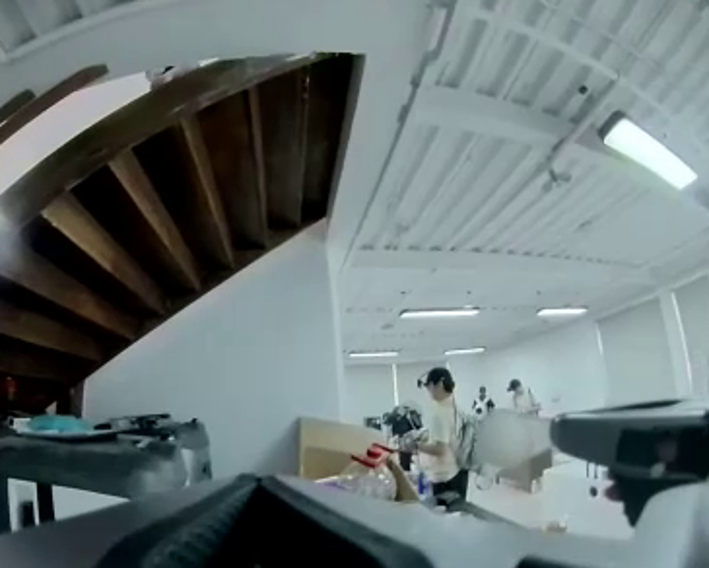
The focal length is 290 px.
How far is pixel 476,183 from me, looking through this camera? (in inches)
Close to 87.8 inches.
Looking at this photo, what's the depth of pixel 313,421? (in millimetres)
Looks like 1678 millimetres.
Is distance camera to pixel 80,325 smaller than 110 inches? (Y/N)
Y.
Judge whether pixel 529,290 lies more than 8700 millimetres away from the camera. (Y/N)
N.
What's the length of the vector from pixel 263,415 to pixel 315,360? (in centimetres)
Around 49.0 centimetres, point to point.
